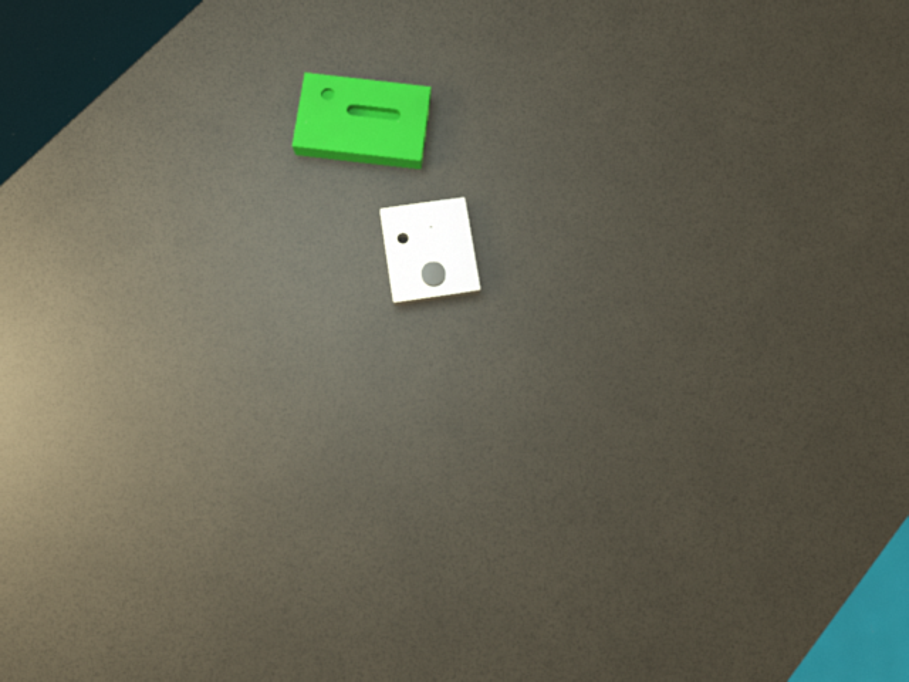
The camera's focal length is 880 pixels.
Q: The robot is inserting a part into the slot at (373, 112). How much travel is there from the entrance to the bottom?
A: 9 mm
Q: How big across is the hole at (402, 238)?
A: 12 mm
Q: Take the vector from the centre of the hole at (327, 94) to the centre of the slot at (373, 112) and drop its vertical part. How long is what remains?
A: 46 mm
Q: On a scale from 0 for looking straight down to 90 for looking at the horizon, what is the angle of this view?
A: 14 degrees
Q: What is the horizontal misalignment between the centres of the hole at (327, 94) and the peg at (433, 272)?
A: 198 mm
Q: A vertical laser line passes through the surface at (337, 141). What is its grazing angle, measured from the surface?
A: 90 degrees
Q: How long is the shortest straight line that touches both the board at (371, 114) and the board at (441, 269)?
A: 39 mm
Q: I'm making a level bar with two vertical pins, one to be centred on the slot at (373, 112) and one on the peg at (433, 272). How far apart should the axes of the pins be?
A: 164 mm
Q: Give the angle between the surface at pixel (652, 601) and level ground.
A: 0 degrees
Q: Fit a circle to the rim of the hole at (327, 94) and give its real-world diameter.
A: 13 mm
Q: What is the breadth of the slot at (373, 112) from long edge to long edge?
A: 12 mm
